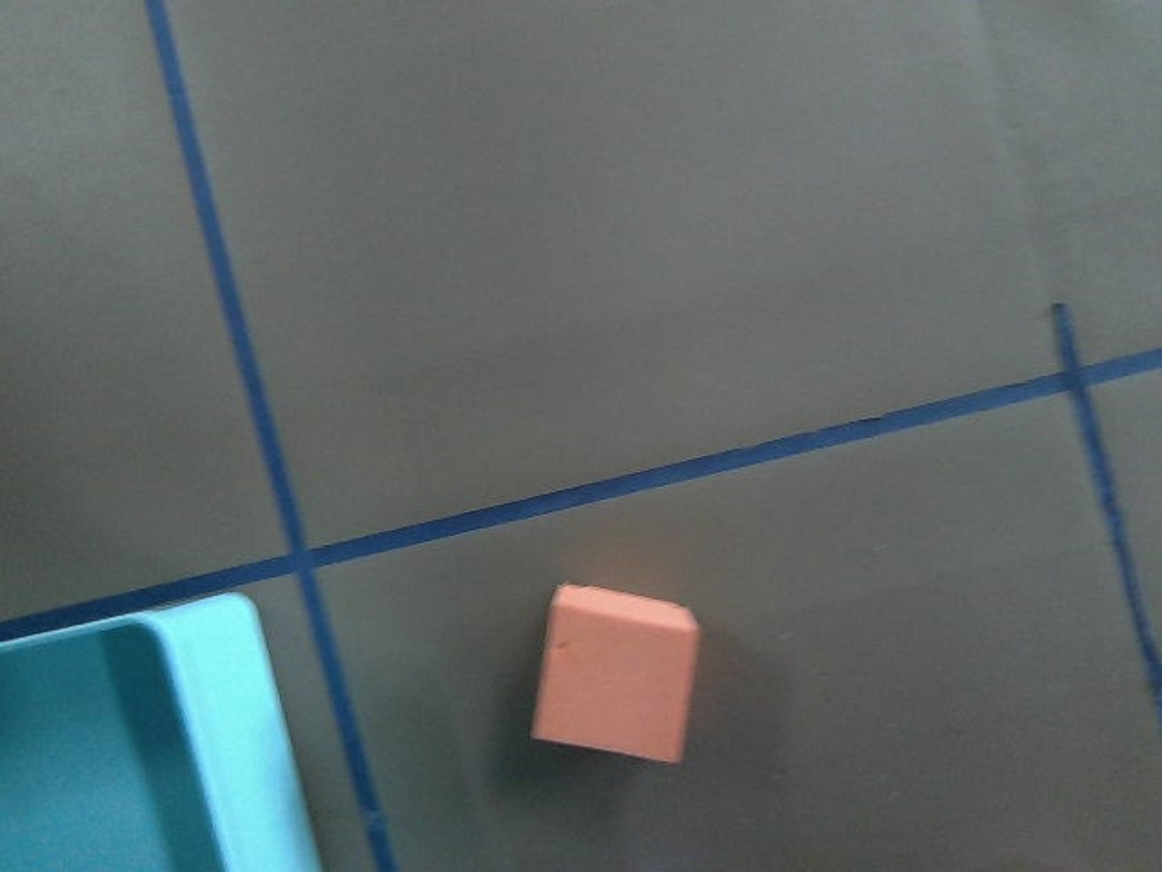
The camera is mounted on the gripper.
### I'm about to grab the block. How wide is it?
66 millimeters or so.

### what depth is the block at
Roughly 371 millimeters from the viewpoint.

